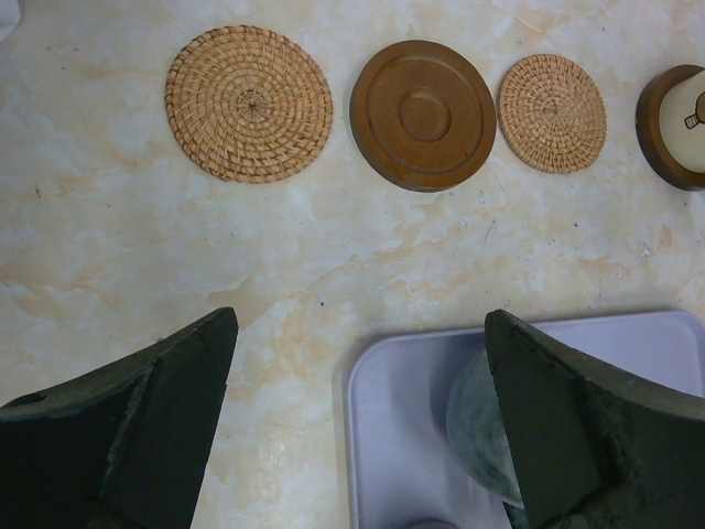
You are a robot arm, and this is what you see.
Which horizontal direction does the brown disc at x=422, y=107 take toward the woven coaster at x=248, y=96 in this image, right or left?
[1] right [2] left
Answer: 2
Say the robot moves its gripper 5in forward in the direction it's pointing. Would the fingertips end up past where they'd be level with the brown disc?
[1] No [2] Yes
Answer: 1
If we drive the gripper forward 9.5in, do the fingertips stop short of the point where they'd be even with the woven coaster at x=248, y=96?
[1] No [2] Yes
Answer: 1
